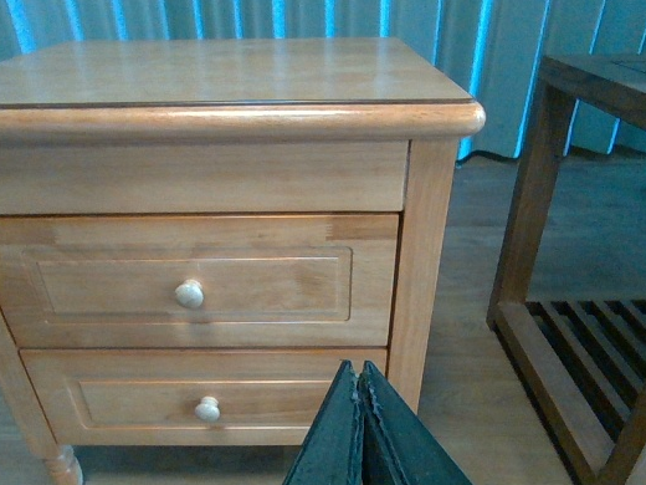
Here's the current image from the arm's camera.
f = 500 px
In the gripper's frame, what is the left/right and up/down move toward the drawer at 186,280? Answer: You'd move 11.6 cm to the left and 16.8 cm down.
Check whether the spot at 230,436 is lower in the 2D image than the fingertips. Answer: Yes.
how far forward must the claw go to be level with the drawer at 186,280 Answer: 30.1 cm or so.
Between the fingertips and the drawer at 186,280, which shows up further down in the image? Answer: In the image, the fingertips appear further down.
